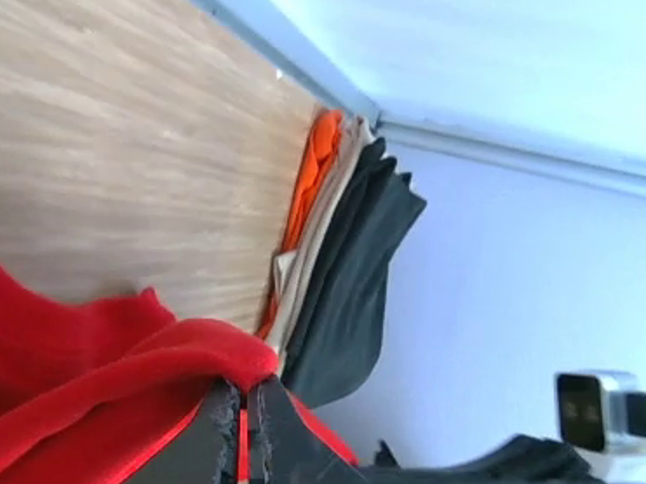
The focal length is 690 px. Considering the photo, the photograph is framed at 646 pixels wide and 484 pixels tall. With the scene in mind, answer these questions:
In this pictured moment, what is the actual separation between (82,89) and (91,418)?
0.420ft

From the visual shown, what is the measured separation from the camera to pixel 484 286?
761 millimetres

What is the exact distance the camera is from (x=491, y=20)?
0.341 metres

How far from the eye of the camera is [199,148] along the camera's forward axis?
33.7cm

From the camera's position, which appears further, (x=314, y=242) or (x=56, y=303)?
(x=314, y=242)

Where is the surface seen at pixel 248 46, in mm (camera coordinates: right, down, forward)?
(-39, -101, 361)

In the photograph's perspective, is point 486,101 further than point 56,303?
Yes

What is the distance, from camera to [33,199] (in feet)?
0.748

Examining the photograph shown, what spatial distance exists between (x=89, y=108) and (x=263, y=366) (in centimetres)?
14.5

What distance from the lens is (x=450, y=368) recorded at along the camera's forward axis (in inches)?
30.22

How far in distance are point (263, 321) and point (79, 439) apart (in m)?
0.342

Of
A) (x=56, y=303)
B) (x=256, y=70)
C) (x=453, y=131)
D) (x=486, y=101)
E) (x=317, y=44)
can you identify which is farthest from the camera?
(x=453, y=131)

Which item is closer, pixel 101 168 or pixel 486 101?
pixel 101 168

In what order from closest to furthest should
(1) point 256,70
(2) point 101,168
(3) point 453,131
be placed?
1. (2) point 101,168
2. (1) point 256,70
3. (3) point 453,131

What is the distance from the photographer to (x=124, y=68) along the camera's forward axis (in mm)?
261

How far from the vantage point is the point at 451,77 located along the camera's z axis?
490 millimetres

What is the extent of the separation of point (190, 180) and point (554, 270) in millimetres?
513

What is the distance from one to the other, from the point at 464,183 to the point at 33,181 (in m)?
0.602

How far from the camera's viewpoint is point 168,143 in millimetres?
306

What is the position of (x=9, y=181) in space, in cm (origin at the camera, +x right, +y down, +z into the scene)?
(-10.1, -2.0, 21.5)

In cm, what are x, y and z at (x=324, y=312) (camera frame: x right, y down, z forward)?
(0.1, 5.2, 50.1)

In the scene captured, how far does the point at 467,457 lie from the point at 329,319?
33.1 centimetres

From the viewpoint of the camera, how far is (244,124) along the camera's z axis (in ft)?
1.249
